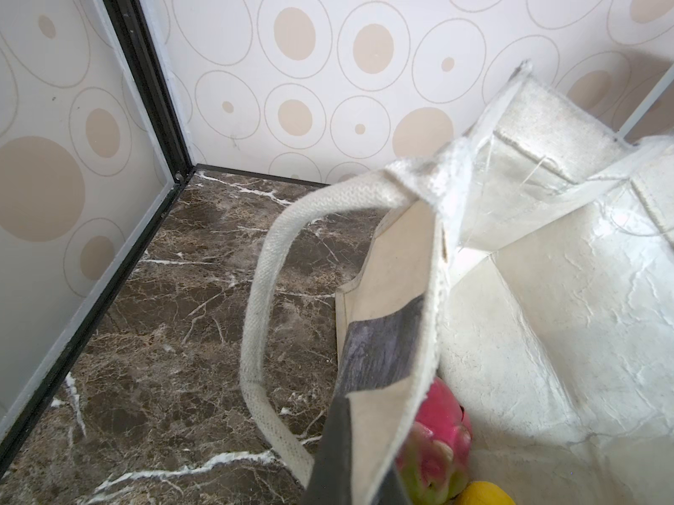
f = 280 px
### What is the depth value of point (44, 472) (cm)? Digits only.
26.0

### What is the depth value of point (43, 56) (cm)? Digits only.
31.2

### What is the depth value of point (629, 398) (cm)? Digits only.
20.7

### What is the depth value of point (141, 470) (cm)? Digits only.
26.6

